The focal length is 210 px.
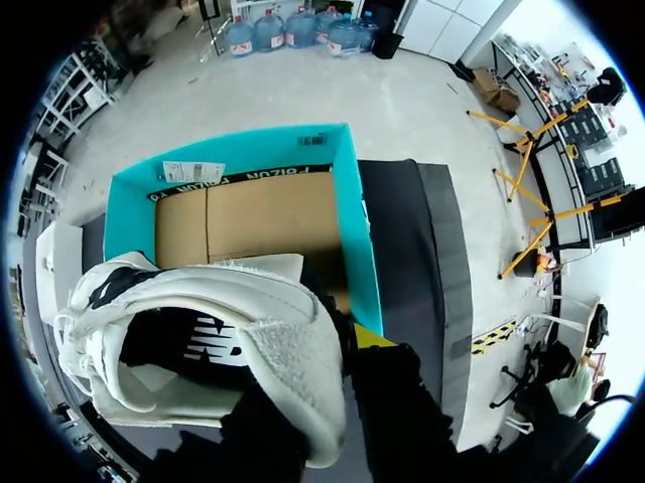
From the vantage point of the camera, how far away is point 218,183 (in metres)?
0.344

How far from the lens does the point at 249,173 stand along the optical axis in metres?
0.338

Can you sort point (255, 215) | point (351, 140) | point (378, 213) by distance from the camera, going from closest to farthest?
point (351, 140)
point (255, 215)
point (378, 213)

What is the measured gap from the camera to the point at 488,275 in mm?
1307

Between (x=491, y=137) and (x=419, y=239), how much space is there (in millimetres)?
2083

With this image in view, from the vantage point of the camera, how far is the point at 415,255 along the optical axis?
0.402 metres

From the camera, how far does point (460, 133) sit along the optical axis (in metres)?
1.439

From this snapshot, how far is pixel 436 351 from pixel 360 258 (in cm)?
30.6

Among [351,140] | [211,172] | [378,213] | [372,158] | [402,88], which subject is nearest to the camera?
[351,140]

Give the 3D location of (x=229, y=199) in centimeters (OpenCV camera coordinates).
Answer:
(-20.5, -9.1, 35.7)

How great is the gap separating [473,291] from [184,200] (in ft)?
5.370

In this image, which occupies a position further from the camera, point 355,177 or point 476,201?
point 476,201

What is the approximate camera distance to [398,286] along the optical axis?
1.279 feet

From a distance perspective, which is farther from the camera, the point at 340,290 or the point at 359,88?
the point at 359,88

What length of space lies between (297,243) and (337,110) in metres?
1.356

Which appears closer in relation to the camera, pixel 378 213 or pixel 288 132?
pixel 288 132

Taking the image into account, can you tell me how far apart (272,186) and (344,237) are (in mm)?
165

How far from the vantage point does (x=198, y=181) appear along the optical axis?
31.4 centimetres

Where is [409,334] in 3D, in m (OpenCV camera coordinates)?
(0.144, 0.174, 0.382)

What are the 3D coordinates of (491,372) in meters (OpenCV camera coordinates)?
(1.336, 1.091, 1.234)

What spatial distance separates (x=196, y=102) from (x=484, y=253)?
2603mm

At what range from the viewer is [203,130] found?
3.736ft

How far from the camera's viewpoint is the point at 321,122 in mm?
1268
